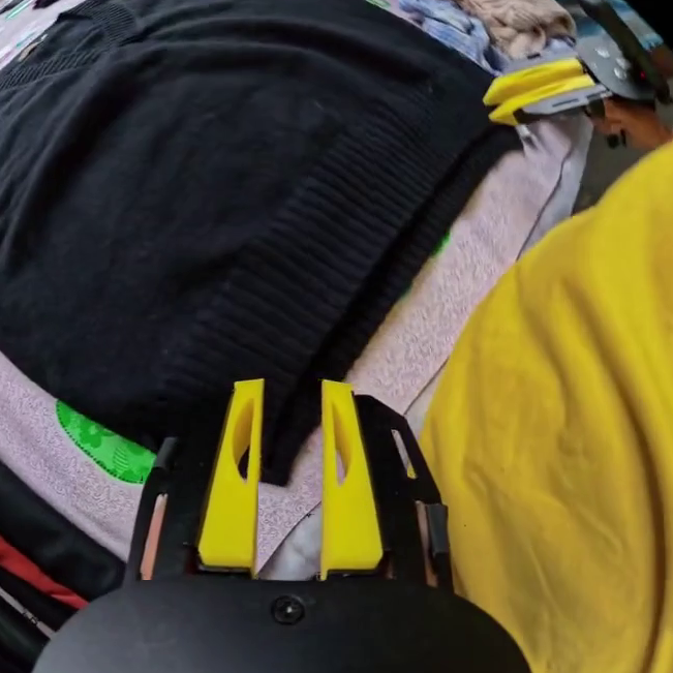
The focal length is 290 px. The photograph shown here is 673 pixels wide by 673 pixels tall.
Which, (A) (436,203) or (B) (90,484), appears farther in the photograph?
(A) (436,203)

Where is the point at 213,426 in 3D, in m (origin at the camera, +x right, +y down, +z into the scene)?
(-0.041, 0.030, 0.089)

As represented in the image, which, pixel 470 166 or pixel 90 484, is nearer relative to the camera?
pixel 90 484

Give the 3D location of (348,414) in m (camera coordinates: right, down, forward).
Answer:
(0.005, 0.028, 0.105)

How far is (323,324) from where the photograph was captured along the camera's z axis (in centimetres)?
20.9

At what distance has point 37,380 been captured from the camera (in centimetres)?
14.9

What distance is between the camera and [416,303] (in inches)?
9.43

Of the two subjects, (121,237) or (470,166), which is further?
(470,166)

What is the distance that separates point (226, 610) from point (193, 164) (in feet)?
0.88

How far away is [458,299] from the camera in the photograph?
25.2 centimetres

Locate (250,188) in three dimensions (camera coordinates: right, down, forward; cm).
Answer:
(-6.1, -11.6, 20.6)

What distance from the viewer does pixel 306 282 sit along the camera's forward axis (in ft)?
0.68

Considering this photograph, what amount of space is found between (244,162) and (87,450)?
266mm

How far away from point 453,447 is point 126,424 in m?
0.24

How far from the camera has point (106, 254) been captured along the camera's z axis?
0.574 feet

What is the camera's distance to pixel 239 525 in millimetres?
58

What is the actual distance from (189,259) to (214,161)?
3.43 inches

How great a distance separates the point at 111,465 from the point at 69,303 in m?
0.14

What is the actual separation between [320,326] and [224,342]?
0.225 feet

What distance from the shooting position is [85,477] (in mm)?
160

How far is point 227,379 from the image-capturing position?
187mm
